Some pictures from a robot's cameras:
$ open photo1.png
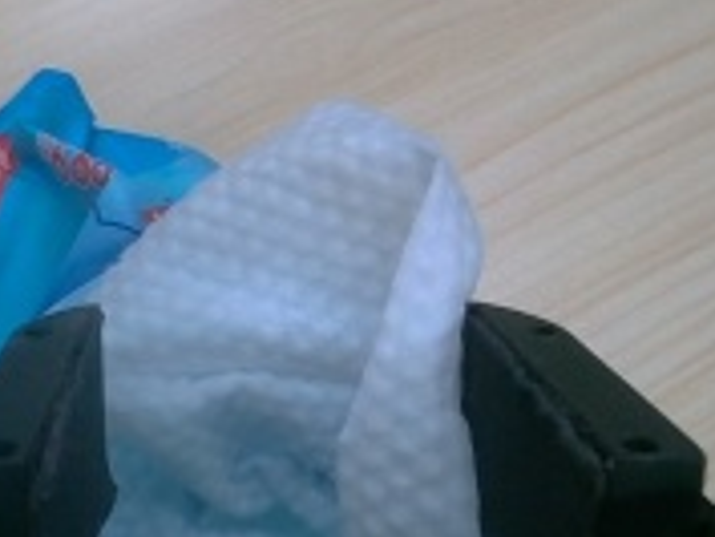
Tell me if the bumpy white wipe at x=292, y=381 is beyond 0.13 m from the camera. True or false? false
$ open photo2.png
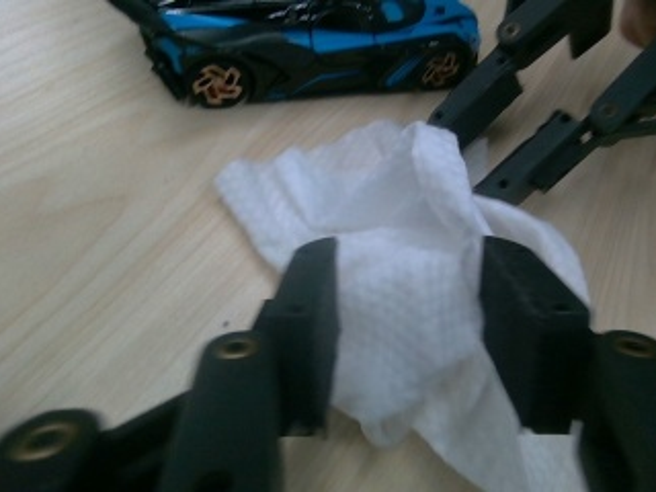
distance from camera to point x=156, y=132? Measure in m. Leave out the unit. 0.158
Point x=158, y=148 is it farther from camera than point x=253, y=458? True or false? true
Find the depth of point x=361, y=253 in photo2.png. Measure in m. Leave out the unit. 0.106
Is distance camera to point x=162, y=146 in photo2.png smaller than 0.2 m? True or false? true
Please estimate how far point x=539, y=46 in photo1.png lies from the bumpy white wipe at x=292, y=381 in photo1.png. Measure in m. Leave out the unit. 0.209
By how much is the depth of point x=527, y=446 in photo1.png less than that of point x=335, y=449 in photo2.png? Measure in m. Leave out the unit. 0.028
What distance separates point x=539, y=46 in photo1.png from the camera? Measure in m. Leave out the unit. 0.284
